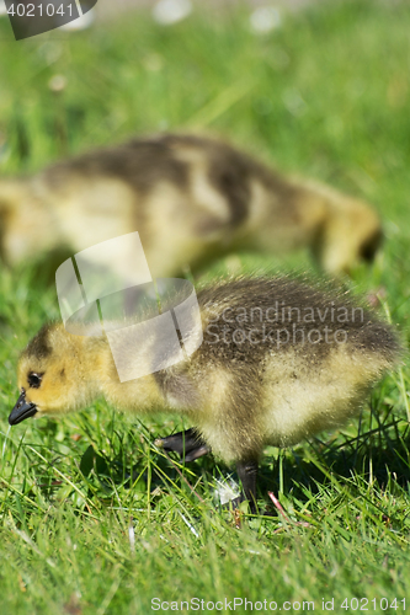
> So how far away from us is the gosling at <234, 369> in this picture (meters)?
0.600 meters
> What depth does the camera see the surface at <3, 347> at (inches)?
31.7 inches
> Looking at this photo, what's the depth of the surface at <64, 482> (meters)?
0.658 meters
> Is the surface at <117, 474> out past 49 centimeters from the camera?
Yes
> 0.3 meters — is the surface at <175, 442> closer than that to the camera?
No
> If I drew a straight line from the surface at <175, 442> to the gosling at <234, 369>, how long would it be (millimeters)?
69 millimeters
